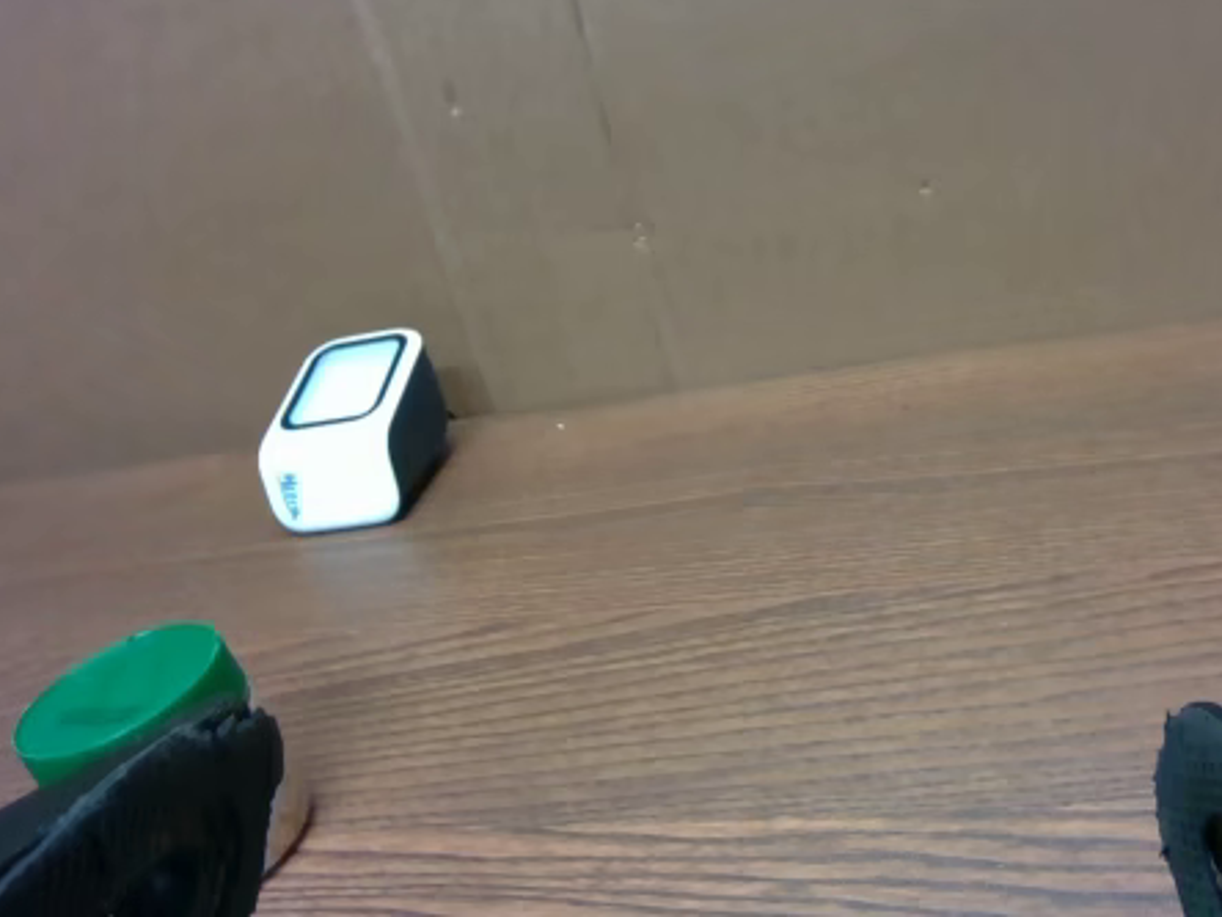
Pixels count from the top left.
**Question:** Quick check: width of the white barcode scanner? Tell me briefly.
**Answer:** The white barcode scanner: about 4.7 inches.

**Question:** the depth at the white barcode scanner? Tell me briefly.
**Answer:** Estimated at 21.4 inches.

